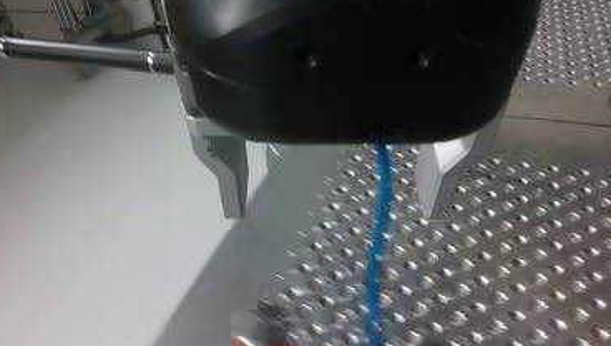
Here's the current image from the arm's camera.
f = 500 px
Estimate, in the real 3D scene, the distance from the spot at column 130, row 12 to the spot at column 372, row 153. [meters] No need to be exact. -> 2.0 m
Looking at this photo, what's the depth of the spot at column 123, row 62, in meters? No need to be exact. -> 0.7 m
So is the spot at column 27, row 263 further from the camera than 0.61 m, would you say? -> yes
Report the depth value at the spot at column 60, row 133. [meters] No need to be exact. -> 1.8 m
